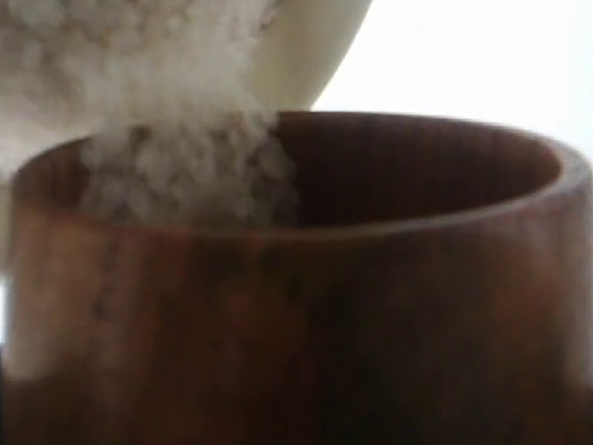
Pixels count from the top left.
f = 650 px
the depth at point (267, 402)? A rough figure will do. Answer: Roughly 6 centimetres.
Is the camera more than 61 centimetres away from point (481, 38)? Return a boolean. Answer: False
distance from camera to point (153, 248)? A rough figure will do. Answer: Roughly 6 centimetres.
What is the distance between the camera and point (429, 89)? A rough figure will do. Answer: Roughly 29 centimetres.
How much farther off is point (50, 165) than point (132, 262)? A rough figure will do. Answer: Roughly 3 centimetres.
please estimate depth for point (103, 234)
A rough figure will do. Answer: Roughly 6 centimetres.
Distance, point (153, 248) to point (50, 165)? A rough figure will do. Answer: Roughly 4 centimetres.
